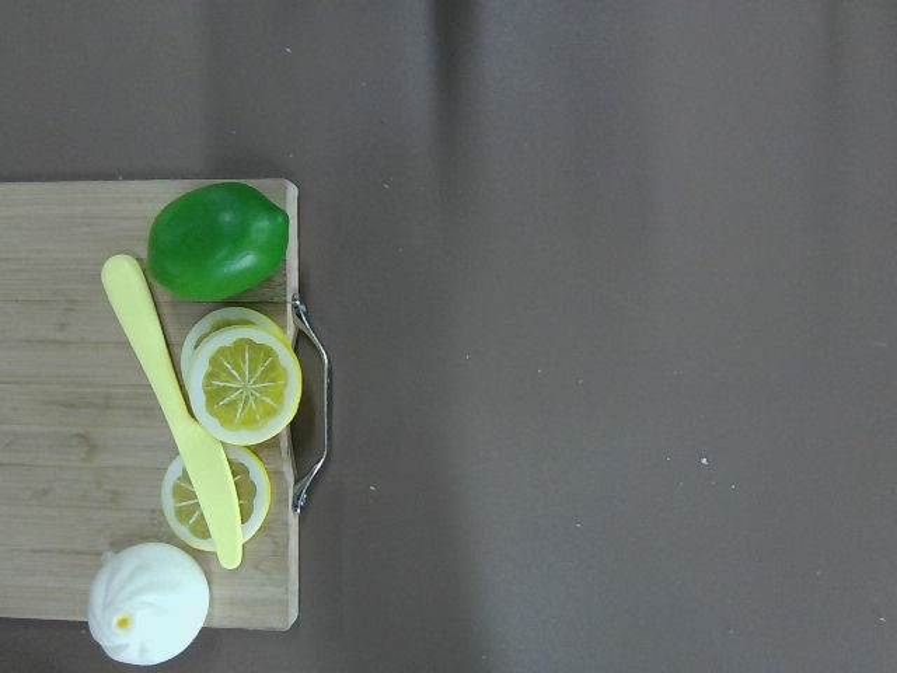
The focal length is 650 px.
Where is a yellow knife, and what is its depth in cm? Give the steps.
Position in the image: (129, 295)
Endpoints: (116, 255), (241, 554)
Size in the image = sqrt((241 - 116)**2 + (554 - 255)**2) = 324 px
True size ~ 16.9 cm
Distance from the camera = focal length * true size / size in the image = 650 * 16.9 / 324 = 33.9 cm
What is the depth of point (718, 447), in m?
0.341
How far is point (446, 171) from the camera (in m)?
0.348
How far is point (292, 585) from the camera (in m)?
0.345
